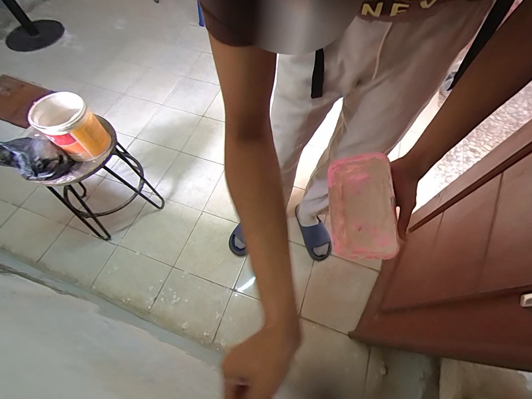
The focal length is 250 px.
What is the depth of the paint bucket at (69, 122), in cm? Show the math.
Edges: (38, 100), (106, 152)
Real size ≈ 28.7 cm
Size in pixels = sqrt((106 - 38)^2 + (152 - 100)^2) = 86 px
Depth = focal length * real size / size in pixels = 250 * 28.7 / 86 = 83.4 cm
